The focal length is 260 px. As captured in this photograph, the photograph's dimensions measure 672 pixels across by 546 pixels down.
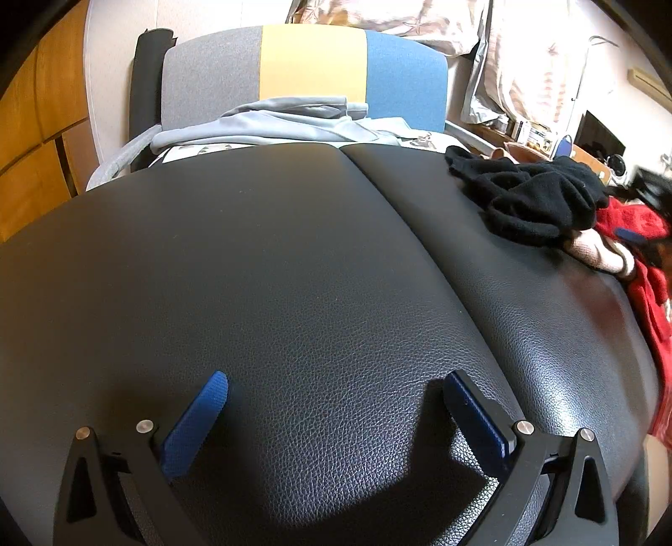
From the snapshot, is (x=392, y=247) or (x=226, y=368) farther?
(x=392, y=247)

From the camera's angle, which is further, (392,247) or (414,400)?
(392,247)

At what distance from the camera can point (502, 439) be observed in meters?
0.062

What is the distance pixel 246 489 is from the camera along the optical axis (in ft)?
0.260

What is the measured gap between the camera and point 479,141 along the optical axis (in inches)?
28.22

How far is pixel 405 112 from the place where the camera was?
31.06 inches

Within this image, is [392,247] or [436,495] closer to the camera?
[436,495]

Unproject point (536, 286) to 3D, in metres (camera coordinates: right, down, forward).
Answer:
(0.175, -0.006, 0.174)

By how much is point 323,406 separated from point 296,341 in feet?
0.123

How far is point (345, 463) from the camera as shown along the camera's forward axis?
0.092 m

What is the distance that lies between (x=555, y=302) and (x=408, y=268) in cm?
14.3

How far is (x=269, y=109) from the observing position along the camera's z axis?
642 millimetres

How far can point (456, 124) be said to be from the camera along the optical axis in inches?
41.98

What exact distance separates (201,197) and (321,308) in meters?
0.185

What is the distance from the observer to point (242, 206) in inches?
8.50

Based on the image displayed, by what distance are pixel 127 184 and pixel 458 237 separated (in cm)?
43.1

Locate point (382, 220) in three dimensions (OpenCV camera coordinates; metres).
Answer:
(0.041, -0.063, 0.215)

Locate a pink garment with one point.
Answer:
(597, 252)
